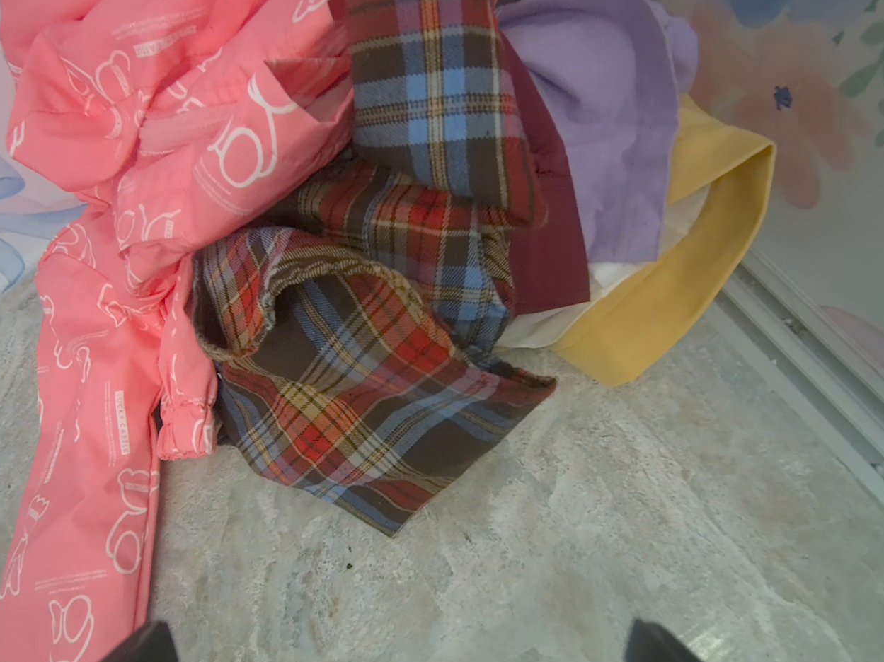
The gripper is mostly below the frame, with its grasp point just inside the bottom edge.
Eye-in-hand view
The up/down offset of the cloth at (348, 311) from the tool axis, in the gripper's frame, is 22 millimeters up.
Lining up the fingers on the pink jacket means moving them 119 millimeters left and 116 millimeters up.
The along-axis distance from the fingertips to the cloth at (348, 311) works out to 126 millimeters.
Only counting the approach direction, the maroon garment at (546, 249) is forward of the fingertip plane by 172 millimeters.
